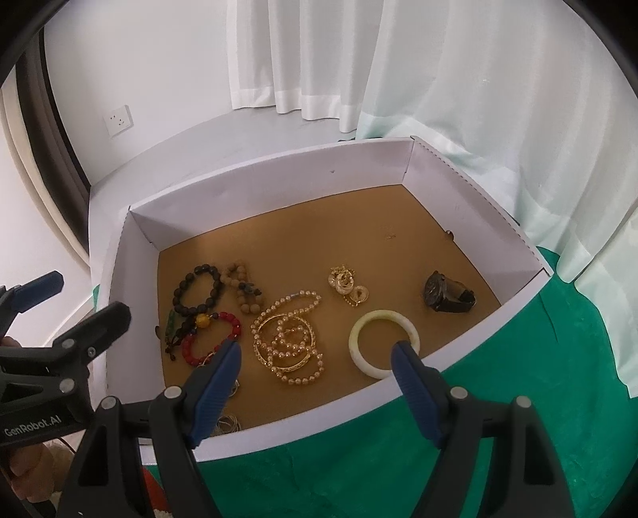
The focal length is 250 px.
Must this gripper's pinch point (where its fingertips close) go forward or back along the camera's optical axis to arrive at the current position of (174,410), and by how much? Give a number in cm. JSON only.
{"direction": "back", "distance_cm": 6.7}

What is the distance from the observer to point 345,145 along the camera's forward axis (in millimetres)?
320

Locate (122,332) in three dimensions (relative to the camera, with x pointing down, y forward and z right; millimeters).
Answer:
(31, 96, -101)

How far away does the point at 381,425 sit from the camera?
0.653 ft

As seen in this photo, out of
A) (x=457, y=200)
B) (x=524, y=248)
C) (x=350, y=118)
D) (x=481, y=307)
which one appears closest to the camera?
(x=524, y=248)

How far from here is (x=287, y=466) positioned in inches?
6.84

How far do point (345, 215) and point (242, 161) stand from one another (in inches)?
12.11

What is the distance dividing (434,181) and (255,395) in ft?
1.271

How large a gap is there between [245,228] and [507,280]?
38.4cm

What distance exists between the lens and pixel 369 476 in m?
0.167

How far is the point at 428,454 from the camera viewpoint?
6.95 inches

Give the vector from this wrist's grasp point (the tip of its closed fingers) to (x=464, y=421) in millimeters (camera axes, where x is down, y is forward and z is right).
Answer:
(10, -73, 45)

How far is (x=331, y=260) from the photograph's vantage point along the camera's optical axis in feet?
1.039

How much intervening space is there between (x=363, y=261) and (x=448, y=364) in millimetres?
192

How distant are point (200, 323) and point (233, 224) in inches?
6.57

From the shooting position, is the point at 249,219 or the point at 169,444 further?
the point at 249,219

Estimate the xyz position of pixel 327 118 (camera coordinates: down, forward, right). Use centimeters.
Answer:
(-48.8, 65.8, 3.9)

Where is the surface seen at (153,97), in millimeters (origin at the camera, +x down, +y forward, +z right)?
(-588, 518, -541)

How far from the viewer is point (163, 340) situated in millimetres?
252

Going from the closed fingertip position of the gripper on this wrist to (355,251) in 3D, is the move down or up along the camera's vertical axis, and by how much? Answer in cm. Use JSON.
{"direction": "up", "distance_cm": 6.7}

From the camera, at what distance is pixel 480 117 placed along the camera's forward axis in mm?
323

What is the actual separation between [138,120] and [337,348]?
0.903m

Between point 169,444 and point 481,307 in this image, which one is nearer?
point 169,444

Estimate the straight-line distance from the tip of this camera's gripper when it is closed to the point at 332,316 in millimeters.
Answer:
144

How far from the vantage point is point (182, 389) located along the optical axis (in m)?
0.072

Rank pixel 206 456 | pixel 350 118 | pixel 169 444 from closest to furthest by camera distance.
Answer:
pixel 169 444, pixel 206 456, pixel 350 118

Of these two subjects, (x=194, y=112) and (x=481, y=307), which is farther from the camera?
(x=194, y=112)
